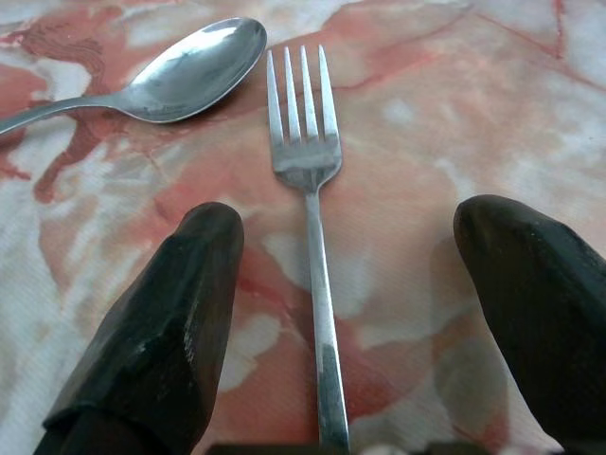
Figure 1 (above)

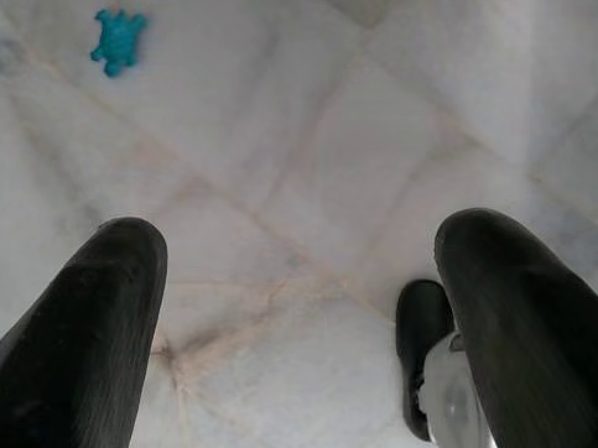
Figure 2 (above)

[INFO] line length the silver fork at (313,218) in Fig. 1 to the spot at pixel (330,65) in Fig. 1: 0.076 m.
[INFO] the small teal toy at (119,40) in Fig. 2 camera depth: 0.674 m.
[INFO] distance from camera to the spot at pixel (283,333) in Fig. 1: 0.102 m.
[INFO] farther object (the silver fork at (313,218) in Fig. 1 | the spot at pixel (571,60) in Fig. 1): The spot at pixel (571,60) in Fig. 1.
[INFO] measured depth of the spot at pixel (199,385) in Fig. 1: 0.064 m.
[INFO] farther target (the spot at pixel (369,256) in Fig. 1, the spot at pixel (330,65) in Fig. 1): The spot at pixel (330,65) in Fig. 1.
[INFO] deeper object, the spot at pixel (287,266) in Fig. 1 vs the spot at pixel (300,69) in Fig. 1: The spot at pixel (300,69) in Fig. 1.
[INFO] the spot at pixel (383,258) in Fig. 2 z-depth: 0.654 m.
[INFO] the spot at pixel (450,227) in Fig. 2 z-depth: 0.105 m.
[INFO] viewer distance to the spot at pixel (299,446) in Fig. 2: 0.654 m.
